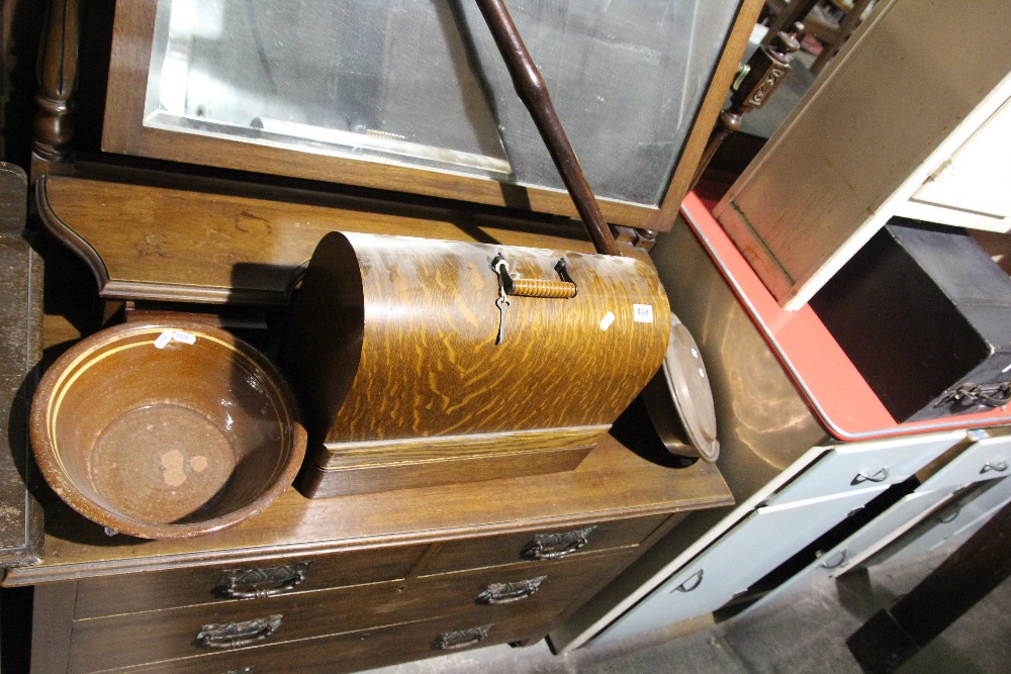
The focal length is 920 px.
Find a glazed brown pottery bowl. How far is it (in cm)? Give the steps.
Location: (167, 428)
Endpoints: (31, 418), (304, 441)
Apparent size = sqrt((304 - 31)^2 + (441 - 418)^2) = 274 px
Real size: about 34.5 cm
Depth = focal length * real size / apparent size = 920 * 34.5 / 274 = 115.8 cm
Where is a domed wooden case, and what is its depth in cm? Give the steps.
Location: (452, 366)
Endpoints: (294, 378), (667, 335)
Apparent size = sqrt((667 - 294)^2 + (378 - 335)^2) = 375 px
Real size: about 48.1 cm
Depth = focal length * real size / apparent size = 920 * 48.1 / 375 = 118.0 cm
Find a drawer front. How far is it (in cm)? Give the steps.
Location: (242, 581)
Endpoints: (78, 599), (424, 551)
Apparent size = sqrt((424 - 78)^2 + (599 - 551)^2) = 349 px
Real size: about 48.9 cm
Depth = focal length * real size / apparent size = 920 * 48.9 / 349 = 128.9 cm
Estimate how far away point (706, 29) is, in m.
1.367
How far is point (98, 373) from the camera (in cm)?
112.4
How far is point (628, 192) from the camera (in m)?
1.479
